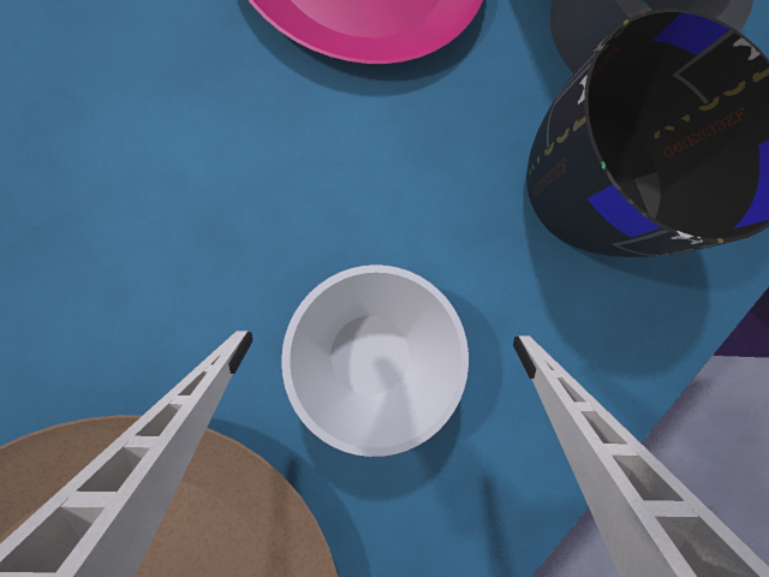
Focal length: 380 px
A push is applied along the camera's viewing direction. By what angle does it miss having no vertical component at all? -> 78 deg
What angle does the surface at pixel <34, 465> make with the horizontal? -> 25 deg
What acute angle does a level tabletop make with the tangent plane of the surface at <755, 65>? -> 90 deg
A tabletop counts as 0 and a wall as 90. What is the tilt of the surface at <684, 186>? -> 74 deg
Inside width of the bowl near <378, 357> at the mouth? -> 82 mm
